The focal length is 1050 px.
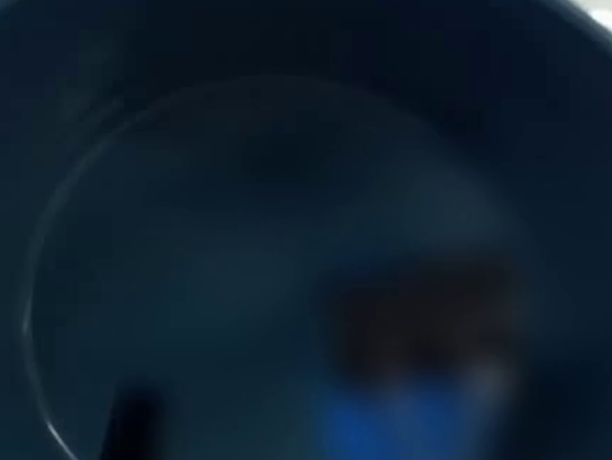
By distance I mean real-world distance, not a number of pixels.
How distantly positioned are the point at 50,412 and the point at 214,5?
0.109m

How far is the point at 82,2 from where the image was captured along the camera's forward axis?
0.174 m

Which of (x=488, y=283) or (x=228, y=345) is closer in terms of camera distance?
(x=488, y=283)

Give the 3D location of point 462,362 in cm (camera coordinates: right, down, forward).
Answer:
(2.7, 2.3, 18.1)

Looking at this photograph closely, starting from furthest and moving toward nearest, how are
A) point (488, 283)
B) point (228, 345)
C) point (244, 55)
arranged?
point (228, 345)
point (244, 55)
point (488, 283)

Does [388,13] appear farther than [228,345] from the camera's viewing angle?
No

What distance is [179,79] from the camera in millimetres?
223

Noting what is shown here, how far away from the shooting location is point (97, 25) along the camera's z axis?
0.184 meters

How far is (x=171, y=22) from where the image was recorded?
7.63 inches

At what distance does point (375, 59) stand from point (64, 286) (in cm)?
8.7

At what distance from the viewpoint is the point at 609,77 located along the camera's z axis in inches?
6.85

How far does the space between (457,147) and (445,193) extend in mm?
11

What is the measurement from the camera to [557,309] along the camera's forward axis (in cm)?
23.4

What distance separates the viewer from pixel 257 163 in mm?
235

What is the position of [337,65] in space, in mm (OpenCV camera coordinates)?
(6, -34, 222)

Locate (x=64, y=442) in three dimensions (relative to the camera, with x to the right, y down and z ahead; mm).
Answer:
(-58, 51, 247)

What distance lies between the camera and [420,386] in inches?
7.15

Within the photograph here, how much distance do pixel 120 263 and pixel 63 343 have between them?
0.024 m

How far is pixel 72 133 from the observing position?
221 mm

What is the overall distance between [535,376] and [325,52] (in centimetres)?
9.0

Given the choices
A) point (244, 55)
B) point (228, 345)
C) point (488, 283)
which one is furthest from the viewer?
point (228, 345)
